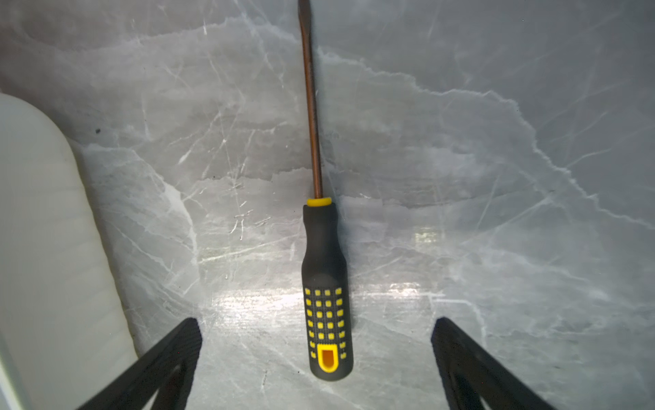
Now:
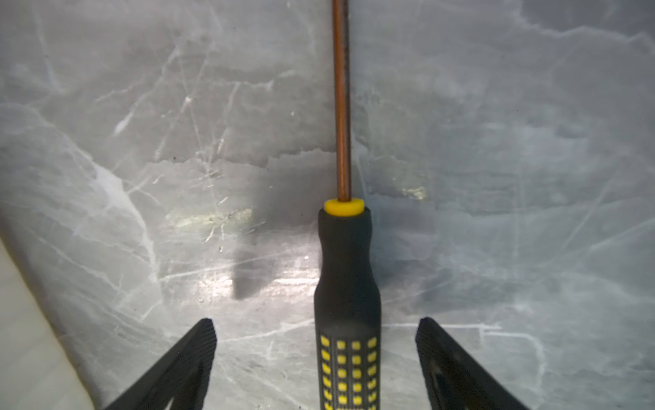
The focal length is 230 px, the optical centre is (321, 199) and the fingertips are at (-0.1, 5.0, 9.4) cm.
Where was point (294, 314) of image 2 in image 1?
[292, 287]
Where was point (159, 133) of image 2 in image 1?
[205, 161]
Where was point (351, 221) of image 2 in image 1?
[323, 210]
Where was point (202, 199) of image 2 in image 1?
[230, 203]
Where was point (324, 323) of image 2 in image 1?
[307, 278]
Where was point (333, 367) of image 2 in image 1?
[313, 310]
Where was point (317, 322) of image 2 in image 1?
[304, 280]
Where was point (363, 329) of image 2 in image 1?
[332, 281]
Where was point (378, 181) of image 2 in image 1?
[343, 187]
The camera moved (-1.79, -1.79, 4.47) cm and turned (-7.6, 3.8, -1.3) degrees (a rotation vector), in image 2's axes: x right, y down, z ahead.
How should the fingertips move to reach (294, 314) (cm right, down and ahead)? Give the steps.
Match in image 1: (292, 287)
Lens distortion: small
Without the rotation = (292, 287) rotated by (7.6, -3.8, 1.3) degrees = (276, 253)
Shift in y = 253 - 314 = -61 px
Pixels from centre = 253 - 199 = 54 px
Depth = (focal length * move down - pixels from centre * move ahead) / shift = (230 * (-1.79) - 54 * 4.47) / (-61) = (-411.7 - 241.38) / (-61) = -653.08 / (-61) = 10.7 cm
Right of the camera: about -1.3 cm
Down from the camera: about 5.0 cm
From the fingertips = (right, down, depth) - fingertips = (-1.3, 5.0, 10.7) - (-0.1, 5.0, 9.4) = (-1.2, 0.0, 1.3) cm
Between the fingers? maybe
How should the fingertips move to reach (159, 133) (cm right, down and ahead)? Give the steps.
Match in image 1: (205, 161)
Lens distortion: small
Without the rotation = (205, 161) rotated by (7.6, -3.8, 1.3) degrees = (182, 124)
Shift in x = 182 - 159 = 23 px
Pixels from centre = 182 - 321 = -139 px
Depth = (focal length * move right - pixels from centre * move ahead) / shift = (230 * (-1.79) - (-139) * 4.47) / 23 = (-411.7 - (-621.33)) / 23 = 209.63 / 23 = 9.1 cm
Right of the camera = (x - centre x) * depth / focal length = (159 - 321) * 9.1 / 230 = -6.4 cm
Down from the camera = (y - centre y) * depth / focal length = (133 - 199) * 9.1 / 230 = -2.6 cm
From the fingertips = (right, down, depth) - fingertips = (-6.4, -2.6, 9.1) - (-0.1, 5.0, 9.4) = (-6.3, -7.6, -0.3) cm
Between the fingers? no
